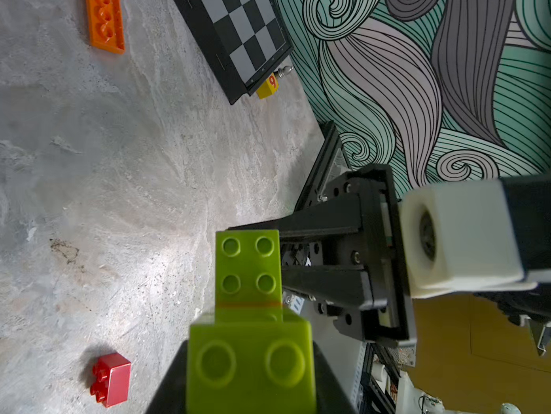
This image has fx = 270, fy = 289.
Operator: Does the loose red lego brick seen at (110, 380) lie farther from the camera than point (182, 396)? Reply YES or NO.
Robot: YES
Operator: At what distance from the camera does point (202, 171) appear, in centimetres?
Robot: 36.0 cm
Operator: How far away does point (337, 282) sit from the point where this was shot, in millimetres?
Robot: 158 mm
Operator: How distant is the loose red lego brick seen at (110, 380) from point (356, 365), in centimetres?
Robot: 66.8 cm
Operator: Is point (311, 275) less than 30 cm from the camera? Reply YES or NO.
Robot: YES
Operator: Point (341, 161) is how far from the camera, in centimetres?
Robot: 72.5 cm
